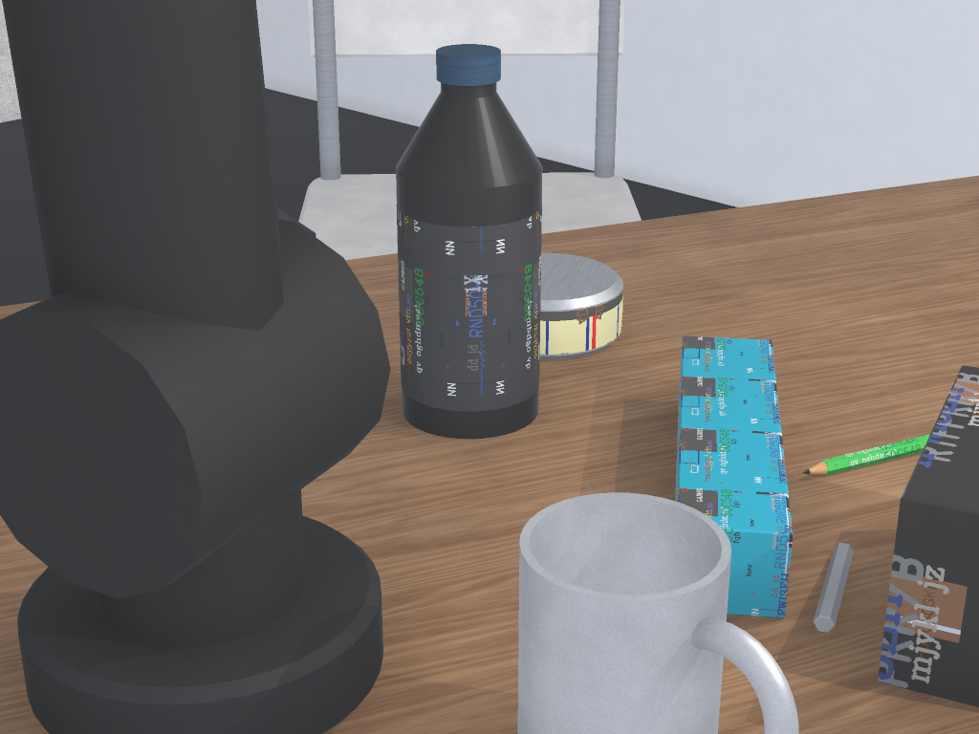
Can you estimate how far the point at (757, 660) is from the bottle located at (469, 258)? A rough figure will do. ~31cm
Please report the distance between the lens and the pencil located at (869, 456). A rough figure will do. ~71cm
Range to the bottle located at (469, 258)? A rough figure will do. ~70cm
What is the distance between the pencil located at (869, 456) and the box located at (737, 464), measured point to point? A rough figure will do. ~11cm
